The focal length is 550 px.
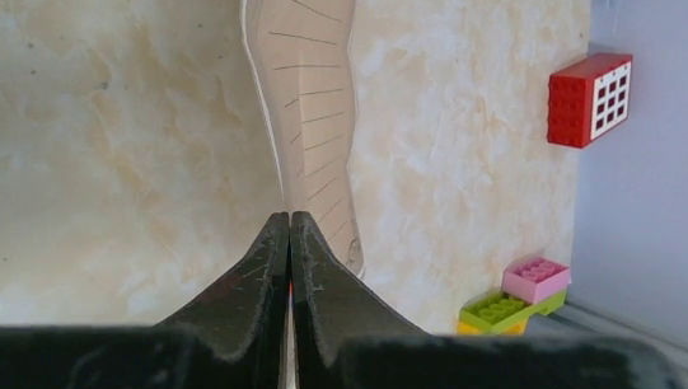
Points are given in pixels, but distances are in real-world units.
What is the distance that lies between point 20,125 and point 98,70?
0.04 meters

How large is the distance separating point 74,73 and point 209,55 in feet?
0.21

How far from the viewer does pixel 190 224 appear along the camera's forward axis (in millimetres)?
270

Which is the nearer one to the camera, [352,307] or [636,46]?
[352,307]

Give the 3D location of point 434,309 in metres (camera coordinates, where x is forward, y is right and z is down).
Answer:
(0.448, 0.070, 0.090)

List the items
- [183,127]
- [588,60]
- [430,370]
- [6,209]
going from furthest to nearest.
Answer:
1. [588,60]
2. [183,127]
3. [6,209]
4. [430,370]

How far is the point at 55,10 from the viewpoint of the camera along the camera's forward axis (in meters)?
0.20

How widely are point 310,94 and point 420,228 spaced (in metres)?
0.16

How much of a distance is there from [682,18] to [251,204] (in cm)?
43.3

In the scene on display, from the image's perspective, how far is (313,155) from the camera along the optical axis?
11.79 inches

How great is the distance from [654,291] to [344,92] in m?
0.45

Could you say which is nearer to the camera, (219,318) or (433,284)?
(219,318)

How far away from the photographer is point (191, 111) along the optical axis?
0.834 feet

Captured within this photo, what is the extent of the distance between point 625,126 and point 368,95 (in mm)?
345

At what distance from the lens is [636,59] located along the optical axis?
1.740 feet

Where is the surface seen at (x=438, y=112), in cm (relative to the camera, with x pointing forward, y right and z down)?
(38.7, 6.5, -5.8)

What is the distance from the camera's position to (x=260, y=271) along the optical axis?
0.338ft

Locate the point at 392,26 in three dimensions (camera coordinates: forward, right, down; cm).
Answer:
(33.4, 2.9, -10.4)

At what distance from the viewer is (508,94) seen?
44.7 centimetres

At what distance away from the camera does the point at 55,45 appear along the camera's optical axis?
0.20 meters

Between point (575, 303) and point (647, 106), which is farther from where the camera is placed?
point (575, 303)

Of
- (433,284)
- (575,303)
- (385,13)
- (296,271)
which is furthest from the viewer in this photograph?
(575,303)

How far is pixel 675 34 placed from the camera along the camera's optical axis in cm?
50.1
